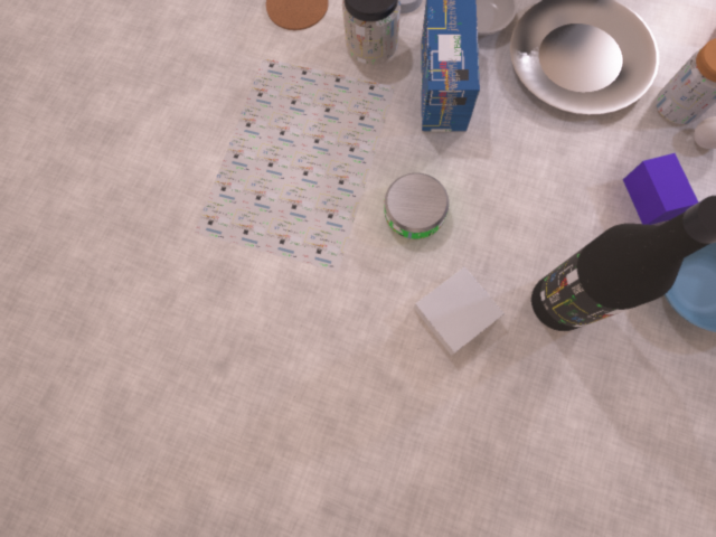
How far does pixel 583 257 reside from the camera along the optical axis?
1.529ft

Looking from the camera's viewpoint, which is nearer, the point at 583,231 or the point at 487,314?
the point at 487,314

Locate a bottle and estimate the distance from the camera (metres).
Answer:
(622,269), 0.415 metres

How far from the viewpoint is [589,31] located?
0.72 meters

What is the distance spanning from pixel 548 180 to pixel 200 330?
20.26 inches

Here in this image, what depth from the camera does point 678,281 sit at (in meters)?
0.62

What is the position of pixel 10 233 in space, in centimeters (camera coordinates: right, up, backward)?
(-49.2, 5.0, -67.9)

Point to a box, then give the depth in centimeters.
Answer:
(449,65), 61.1 centimeters

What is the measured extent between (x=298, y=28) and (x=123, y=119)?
30.0 centimetres

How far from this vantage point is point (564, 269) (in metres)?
0.52

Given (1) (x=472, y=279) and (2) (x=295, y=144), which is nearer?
(1) (x=472, y=279)

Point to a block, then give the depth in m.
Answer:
(659, 189), 0.599 m

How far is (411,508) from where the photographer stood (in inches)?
22.16

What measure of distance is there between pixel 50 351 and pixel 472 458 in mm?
557

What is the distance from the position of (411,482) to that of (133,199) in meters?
0.53

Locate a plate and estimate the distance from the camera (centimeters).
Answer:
(584, 55), 71.2 centimeters

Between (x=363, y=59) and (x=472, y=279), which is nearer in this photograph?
(x=472, y=279)

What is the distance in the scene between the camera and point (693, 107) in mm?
639

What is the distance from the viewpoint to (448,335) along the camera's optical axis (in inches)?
23.08

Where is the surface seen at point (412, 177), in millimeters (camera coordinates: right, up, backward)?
(72, 121, -638)

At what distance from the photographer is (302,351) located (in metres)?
0.62
